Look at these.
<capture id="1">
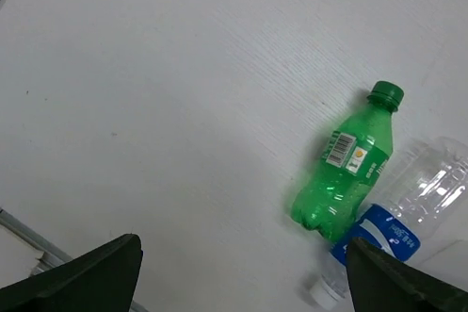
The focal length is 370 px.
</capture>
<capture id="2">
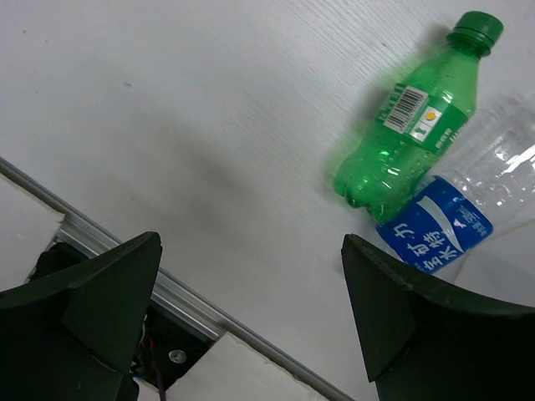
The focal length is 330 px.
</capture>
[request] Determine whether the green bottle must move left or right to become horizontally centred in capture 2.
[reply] left
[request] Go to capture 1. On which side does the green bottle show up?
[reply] right
